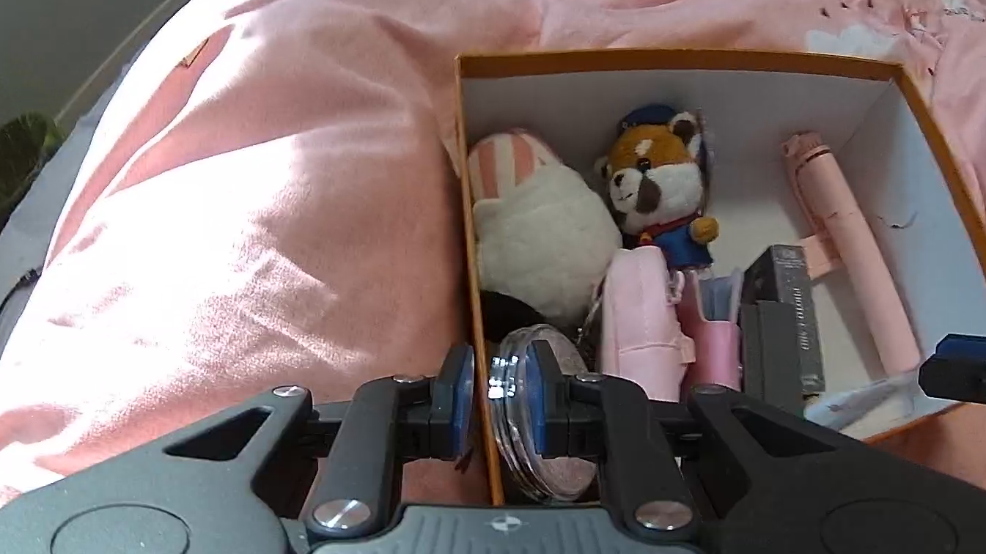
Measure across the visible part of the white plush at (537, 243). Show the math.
Actual span ≈ 7.6 cm
Endpoints: (511, 296), (574, 172)
Span in the image = sqrt((574 - 511)^2 + (296 - 172)^2) = 139 px
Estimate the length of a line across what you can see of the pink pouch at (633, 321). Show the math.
Actual span ≈ 3.3 cm
Endpoints: (602, 320), (678, 324)
Span in the image = sqrt((678 - 602)^2 + (324 - 320)^2) = 76 px
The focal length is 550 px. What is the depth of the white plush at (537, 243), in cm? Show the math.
Depth = focal length * actual span / span in the image = 550 * 7.6 / 139 = 30.1 cm
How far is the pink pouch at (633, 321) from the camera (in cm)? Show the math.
Depth = focal length * actual span / span in the image = 550 * 3.3 / 76 = 23.9 cm
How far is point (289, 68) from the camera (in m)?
0.263
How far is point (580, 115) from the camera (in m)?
0.315
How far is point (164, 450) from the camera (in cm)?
6.7
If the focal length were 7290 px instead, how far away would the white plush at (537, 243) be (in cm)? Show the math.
Depth = focal length * actual span / span in the image = 7290 * 7.6 / 139 = 398.6 cm
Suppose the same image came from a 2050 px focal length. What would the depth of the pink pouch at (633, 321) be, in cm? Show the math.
Depth = focal length * actual span / span in the image = 2050 * 3.3 / 76 = 89.0 cm
